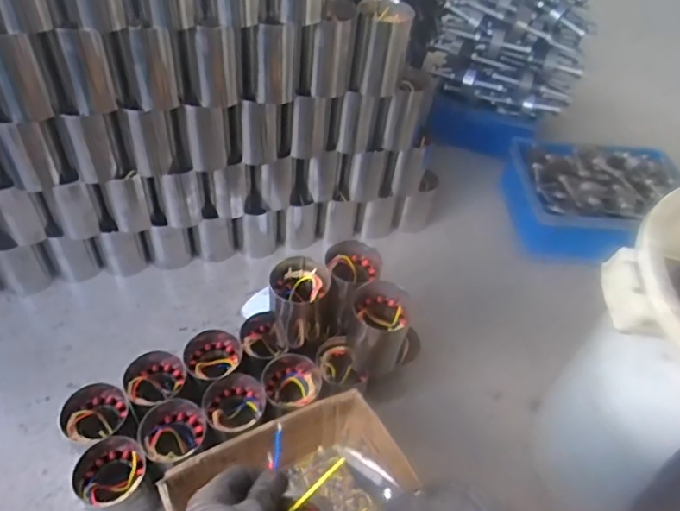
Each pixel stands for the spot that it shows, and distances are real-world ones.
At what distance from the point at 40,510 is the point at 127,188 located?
0.514 m

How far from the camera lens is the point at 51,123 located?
0.778 m

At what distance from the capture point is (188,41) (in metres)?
0.748

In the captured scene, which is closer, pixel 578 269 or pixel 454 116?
pixel 578 269

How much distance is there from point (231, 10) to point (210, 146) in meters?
0.237

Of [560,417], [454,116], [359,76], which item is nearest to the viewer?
[560,417]

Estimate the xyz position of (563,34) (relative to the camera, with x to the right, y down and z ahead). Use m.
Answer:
(0.507, -0.503, 1.185)

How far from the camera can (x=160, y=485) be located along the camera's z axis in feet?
2.227

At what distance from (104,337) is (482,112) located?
101.4cm

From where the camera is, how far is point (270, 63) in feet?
2.662

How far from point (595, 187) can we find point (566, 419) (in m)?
0.622

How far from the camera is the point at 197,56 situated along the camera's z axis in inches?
30.24

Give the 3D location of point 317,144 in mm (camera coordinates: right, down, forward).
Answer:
(-41, -206, 969)

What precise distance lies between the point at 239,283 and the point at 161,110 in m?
0.392

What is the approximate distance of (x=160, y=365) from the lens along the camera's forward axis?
2.723 feet

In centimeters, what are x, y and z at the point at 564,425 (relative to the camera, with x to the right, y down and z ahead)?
(30.9, 23.3, 71.6)

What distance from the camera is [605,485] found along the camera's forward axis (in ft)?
2.110

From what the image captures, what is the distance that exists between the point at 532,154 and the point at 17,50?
1022 millimetres

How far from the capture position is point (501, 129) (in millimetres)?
1329

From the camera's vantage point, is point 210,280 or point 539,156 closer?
point 210,280

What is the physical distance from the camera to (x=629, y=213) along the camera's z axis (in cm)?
108.4

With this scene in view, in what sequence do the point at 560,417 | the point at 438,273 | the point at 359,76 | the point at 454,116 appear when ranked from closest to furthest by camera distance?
the point at 560,417, the point at 359,76, the point at 438,273, the point at 454,116

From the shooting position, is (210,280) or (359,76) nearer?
(359,76)
